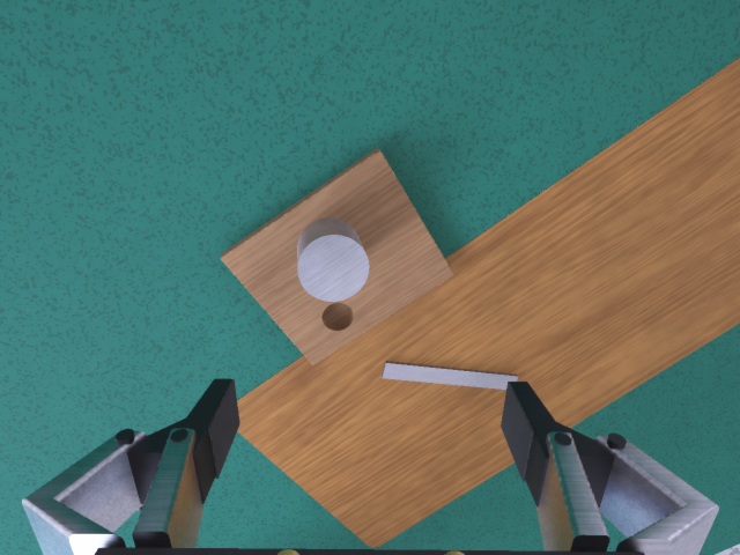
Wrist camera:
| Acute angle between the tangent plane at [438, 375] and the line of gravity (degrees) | 89 deg |
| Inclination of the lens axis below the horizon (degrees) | 66 deg |
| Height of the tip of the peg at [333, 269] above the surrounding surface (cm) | 3.9 centimeters |
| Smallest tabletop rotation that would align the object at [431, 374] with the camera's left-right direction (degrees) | 13 deg |
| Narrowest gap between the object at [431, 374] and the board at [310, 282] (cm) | 3.9 centimeters |
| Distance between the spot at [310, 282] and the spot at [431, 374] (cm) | 15.2 centimeters |
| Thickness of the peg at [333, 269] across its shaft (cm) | 4.2 centimeters |
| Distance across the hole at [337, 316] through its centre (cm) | 2.2 centimeters |
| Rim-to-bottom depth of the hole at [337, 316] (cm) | 0.9 centimeters |
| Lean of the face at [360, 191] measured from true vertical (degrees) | 90 deg |
